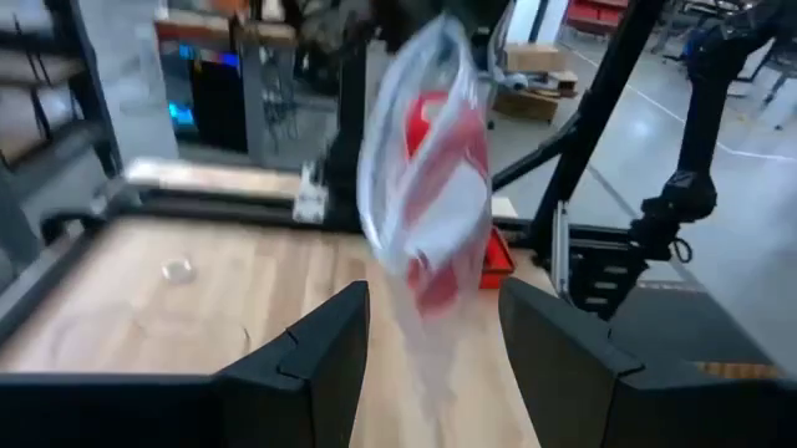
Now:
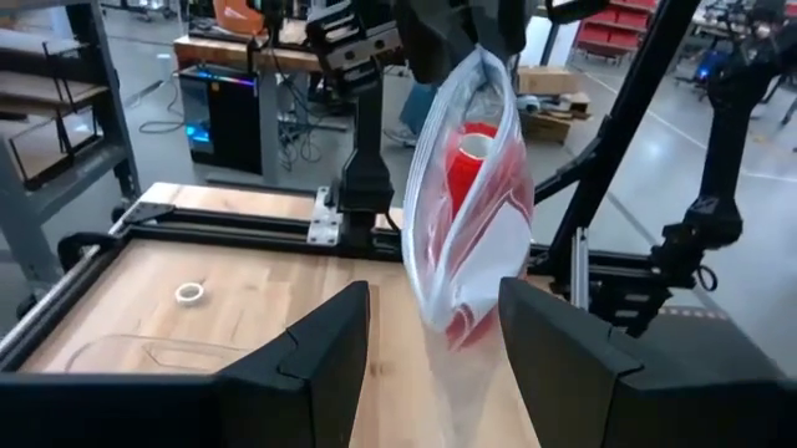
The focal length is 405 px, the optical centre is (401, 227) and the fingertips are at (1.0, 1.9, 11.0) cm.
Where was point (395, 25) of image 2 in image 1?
out of view
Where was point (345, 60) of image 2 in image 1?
[319, 31]
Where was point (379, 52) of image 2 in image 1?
[352, 23]
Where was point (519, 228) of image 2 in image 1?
[475, 184]
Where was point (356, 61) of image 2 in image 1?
[330, 32]
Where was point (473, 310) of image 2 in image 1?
[430, 257]
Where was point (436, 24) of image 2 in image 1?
out of view
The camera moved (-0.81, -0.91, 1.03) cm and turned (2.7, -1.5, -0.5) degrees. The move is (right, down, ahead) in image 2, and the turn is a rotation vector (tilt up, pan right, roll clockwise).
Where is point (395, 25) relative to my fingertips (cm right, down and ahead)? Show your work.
In image 1: out of view, so can't triangulate
Depth by eye ≈ 24.4 cm
Right of the camera = (x - centre x) · depth / focal length = (395 - 401) · 24.4 / 405 = -0.4 cm
Down from the camera = (y - centre y) · depth / focal length = (25 - 227) · 24.4 / 405 = -12.2 cm
Offset = (right, down, depth) - fingertips = (-0.4, -12.2, 24.4) - (1.0, 1.9, 11.0) = (-1.4, -14.1, 13.4) cm
Between the fingers? no
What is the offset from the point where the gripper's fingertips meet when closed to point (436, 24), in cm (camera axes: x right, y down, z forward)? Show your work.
In image 1: out of view, so can't triangulate
Depth by eye ≈ 21.2 cm
Right of the camera ≈ 1.8 cm
Down from the camera ≈ -10.8 cm
Offset = (right, down, depth) - fingertips = (1.8, -10.8, 21.2) - (1.0, 1.9, 11.0) = (0.8, -12.7, 10.2) cm
Between the fingers? no
